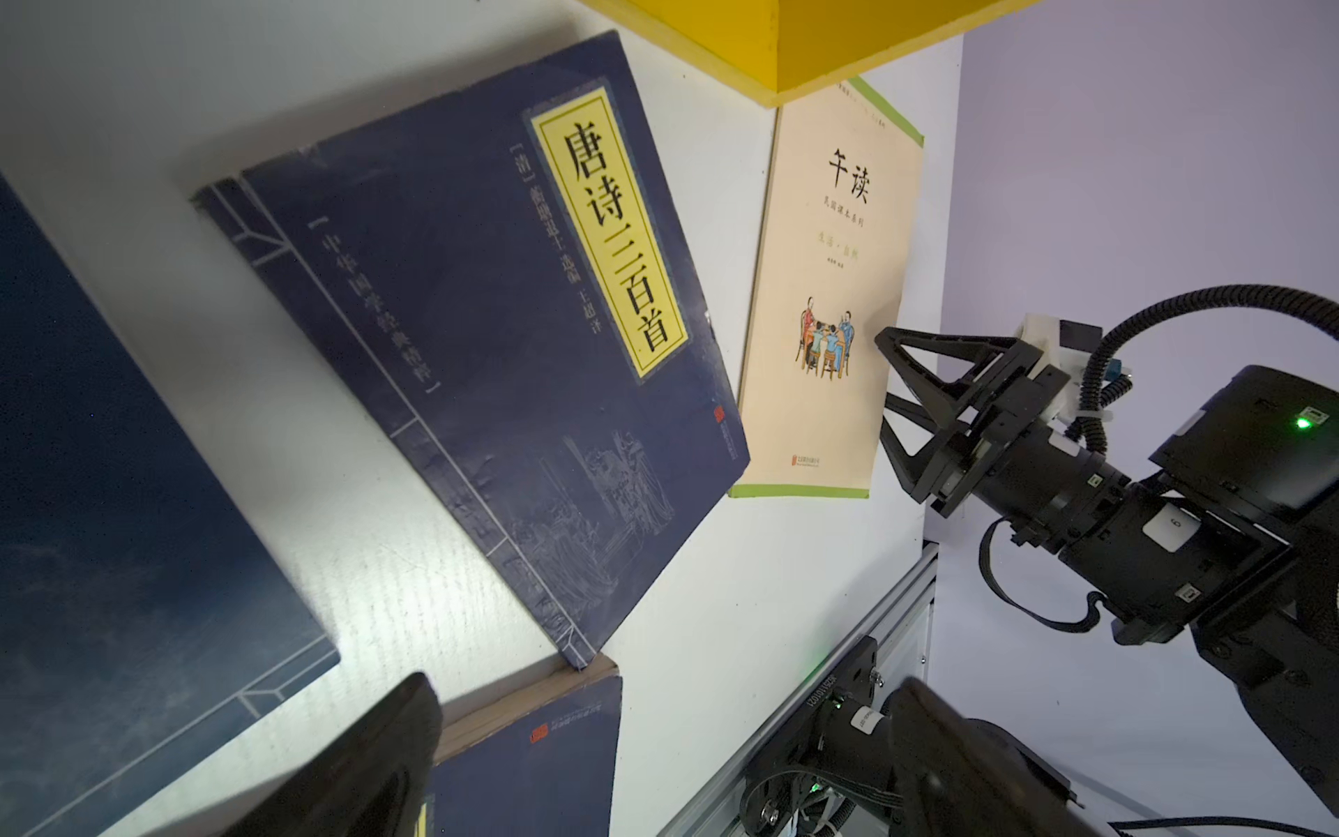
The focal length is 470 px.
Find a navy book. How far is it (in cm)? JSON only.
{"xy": [467, 245], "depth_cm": 14.1}
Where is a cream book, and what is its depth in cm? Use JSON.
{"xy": [844, 187], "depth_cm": 31.2}
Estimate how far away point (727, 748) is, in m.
0.29
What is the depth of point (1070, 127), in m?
0.45
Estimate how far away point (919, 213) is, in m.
0.41
